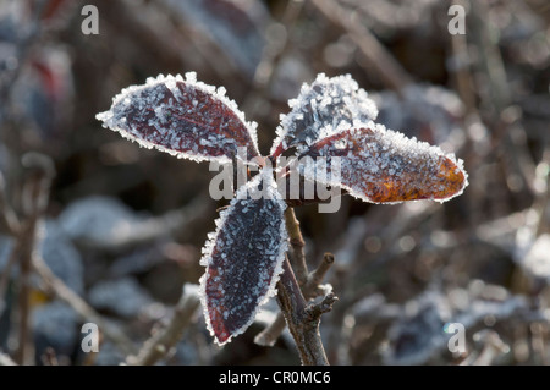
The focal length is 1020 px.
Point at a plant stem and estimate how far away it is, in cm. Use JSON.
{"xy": [302, 318], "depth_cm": 22.4}
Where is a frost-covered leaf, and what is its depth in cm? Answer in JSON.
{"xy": [243, 258], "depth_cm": 20.9}
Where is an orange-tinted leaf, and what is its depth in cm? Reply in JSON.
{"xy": [385, 166], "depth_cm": 21.1}
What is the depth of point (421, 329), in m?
0.332
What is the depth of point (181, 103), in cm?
21.8
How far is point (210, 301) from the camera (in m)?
0.209
